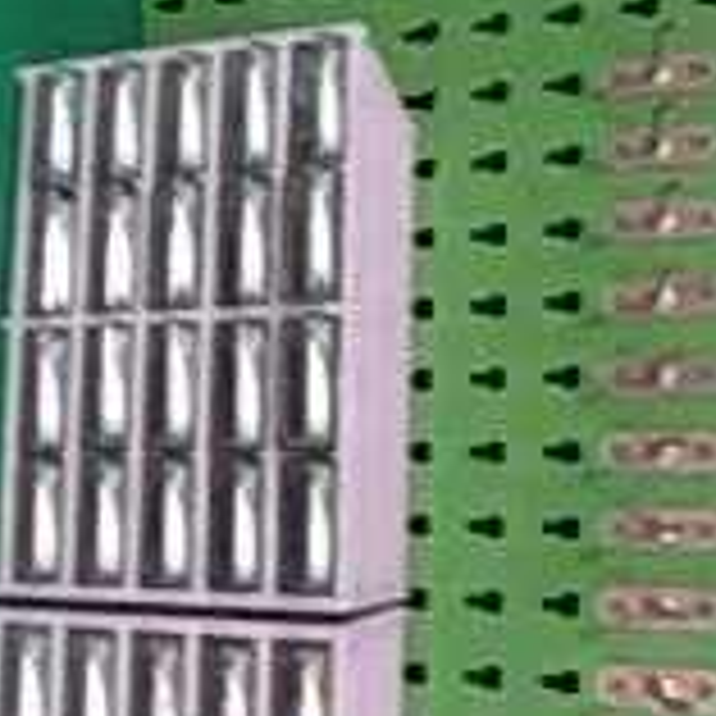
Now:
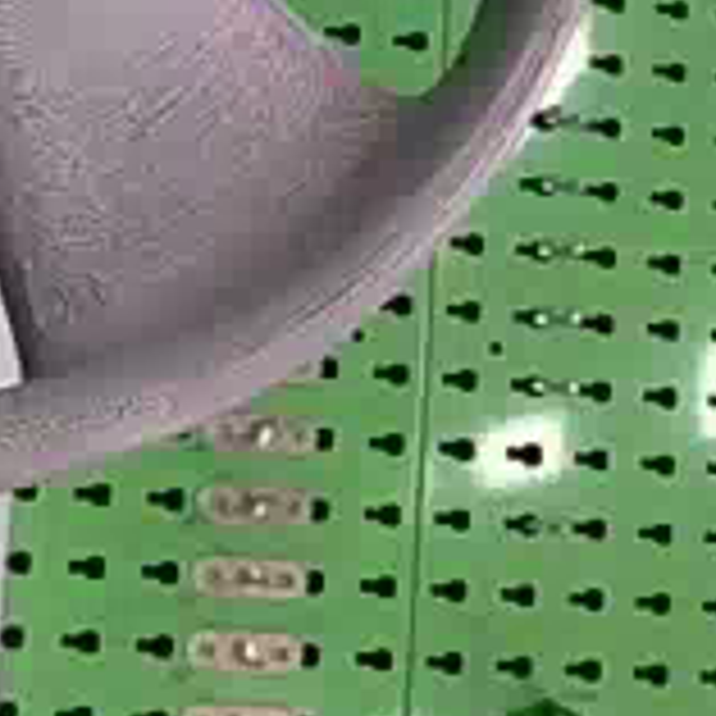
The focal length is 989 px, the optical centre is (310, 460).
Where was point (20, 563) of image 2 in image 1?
[421, 453]
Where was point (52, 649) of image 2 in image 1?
[458, 535]
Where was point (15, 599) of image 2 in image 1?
[420, 487]
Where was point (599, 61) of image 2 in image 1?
out of view
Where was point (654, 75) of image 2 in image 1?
out of view
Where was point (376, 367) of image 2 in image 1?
out of view
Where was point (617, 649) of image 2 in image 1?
out of view
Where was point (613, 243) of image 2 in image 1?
out of view
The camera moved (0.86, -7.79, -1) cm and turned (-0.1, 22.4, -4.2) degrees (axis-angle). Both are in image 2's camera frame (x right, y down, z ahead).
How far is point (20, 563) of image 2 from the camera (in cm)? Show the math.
Match in image 1: (421, 453)
Lens distortion: small
With the camera's turn undone = (421, 453) rotated by (0.1, -22.4, 4.2) degrees = (27, 445)
Parallax in y = 445 - 563 = -118 px
Pixels from centre = 445 - 460 = -15 px
Depth = (focal length * move down - pixels from centre * move ahead) / parallax = (989 * (-7.79) - (-15) * (-1)) / (-118) = (-7704.31 - 15) / (-118) = -7719.31 / (-118) = 65.4 cm
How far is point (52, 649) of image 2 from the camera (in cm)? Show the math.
Match in image 1: (458, 535)
Lens distortion: small
With the camera's turn undone = (458, 535) rotated by (0.1, -22.4, 4.2) degrees = (60, 531)
Parallax in y = 531 - 649 = -118 px
Pixels from centre = 531 - 460 = 71 px
Depth = (focal length * move down - pixels from centre * move ahead) / parallax = (989 * (-7.79) - 71 * (-1)) / (-118) = (-7704.31 - (-71)) / (-118) = -7633.31 / (-118) = 64.7 cm
